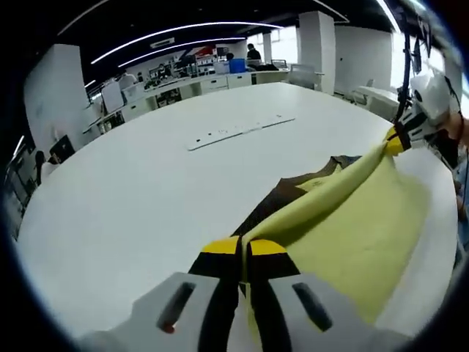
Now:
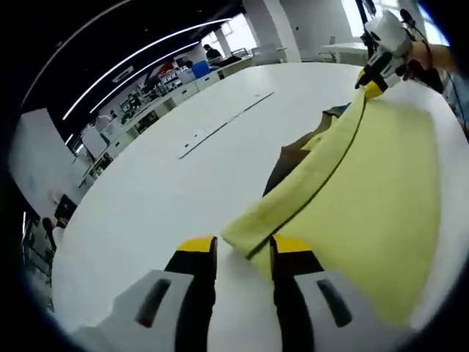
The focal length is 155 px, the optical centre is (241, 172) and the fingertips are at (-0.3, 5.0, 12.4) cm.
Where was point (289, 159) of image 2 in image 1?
[282, 193]
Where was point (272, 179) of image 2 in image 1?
[261, 205]
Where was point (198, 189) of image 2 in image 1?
[195, 187]
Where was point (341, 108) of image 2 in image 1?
[349, 158]
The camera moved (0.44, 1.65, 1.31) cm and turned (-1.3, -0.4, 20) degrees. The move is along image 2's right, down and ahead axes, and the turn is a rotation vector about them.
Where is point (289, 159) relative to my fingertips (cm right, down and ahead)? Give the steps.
Match in image 1: (282, 193)
Lens distortion: small
Corrected for the turn = (282, 193) rotated by (1.3, 0.4, -20) degrees = (287, 174)
Shift in y = 174 - 159 = 15 px
Pixels from centre = 174 - 172 = 2 px
Depth = (focal length * move down - pixels from centre * move ahead) / shift = (155 * 1.65 - 2 * 1.31) / 15 = (255.75 - 2.62) / 15 = 253.13 / 15 = 16.9 cm
Right of the camera ≈ 5.4 cm
Down from the camera ≈ -1.5 cm
From the fingertips = (right, down, depth) - fingertips = (5.4, -1.5, 16.9) - (-0.3, 5.0, 12.4) = (5.7, -6.5, 4.5) cm
Would closing now pinch that exact spot? no
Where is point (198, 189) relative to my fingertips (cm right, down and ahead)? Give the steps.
Match in image 1: (195, 187)
Lens distortion: too large to triangulate
Depth ≈ 20.4 cm
Right of the camera ≈ -5.9 cm
Down from the camera ≈ 2.3 cm
From the fingertips = (right, down, depth) - fingertips = (-5.9, 2.3, 20.4) - (-0.3, 5.0, 12.4) = (-5.6, -2.7, 8.0) cm
Would closing now pinch that exact spot? no
